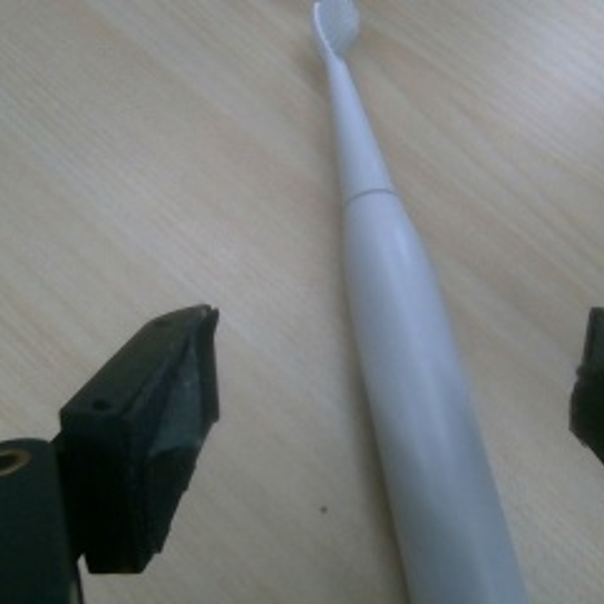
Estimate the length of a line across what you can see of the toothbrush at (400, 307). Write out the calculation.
Actual span ≈ 2.3 cm
Endpoints: (353, 320), (438, 297)
Span in the image = √((438 - 353)² + (320 - 297)²) = 88 px
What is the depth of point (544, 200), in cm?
18.7
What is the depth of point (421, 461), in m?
0.128
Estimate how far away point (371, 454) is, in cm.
14.7
